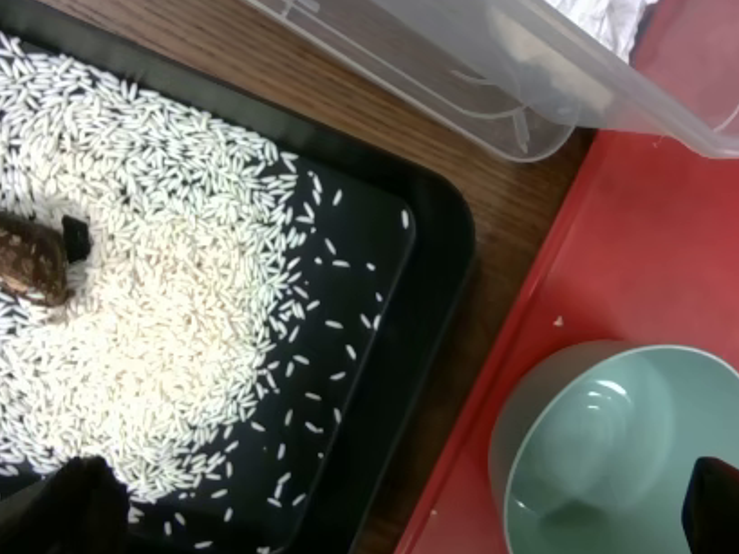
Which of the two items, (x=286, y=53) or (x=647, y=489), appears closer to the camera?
(x=286, y=53)

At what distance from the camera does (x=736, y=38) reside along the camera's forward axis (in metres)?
0.181

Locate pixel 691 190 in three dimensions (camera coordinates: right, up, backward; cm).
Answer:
(14.6, 3.9, -25.6)

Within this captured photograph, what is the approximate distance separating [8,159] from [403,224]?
0.140 m

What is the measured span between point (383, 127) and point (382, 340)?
85mm

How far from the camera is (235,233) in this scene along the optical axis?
22.2 cm

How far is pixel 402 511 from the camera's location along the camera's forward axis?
26.1 cm

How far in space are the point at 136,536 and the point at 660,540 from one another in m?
0.232

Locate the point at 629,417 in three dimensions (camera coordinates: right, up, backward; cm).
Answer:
(12.4, -6.7, -27.0)

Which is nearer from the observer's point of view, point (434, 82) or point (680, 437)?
point (434, 82)

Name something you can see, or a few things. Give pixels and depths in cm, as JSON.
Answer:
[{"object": "black tray", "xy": [432, 226], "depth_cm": 23.1}, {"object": "mint green bowl", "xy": [631, 470], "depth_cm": 27.6}]

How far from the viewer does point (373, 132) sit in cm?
22.8

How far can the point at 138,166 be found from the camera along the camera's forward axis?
0.211m

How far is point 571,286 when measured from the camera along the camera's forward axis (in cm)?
25.4

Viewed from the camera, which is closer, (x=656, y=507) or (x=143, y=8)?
(x=143, y=8)

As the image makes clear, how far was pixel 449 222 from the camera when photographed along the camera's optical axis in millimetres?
217

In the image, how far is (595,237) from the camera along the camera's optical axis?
0.824 feet

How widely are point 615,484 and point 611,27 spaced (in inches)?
8.10
